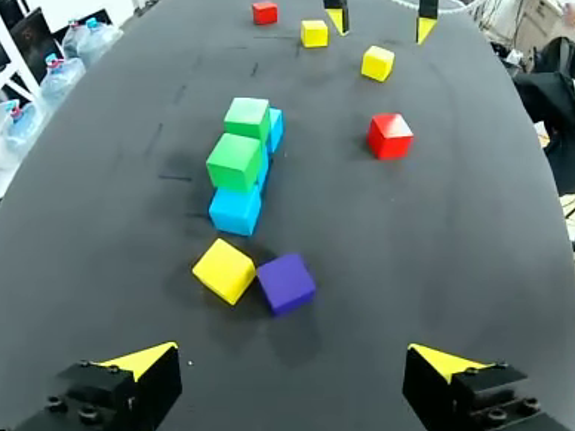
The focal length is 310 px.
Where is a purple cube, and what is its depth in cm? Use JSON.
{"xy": [288, 286], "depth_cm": 19.8}
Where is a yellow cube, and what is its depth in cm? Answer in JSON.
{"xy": [225, 271], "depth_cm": 20.2}
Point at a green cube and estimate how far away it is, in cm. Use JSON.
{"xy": [236, 157], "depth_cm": 20.8}
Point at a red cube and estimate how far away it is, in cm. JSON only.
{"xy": [390, 135], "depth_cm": 25.5}
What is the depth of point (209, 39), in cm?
39.4
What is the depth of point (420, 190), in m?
0.265
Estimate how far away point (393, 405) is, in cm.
18.7
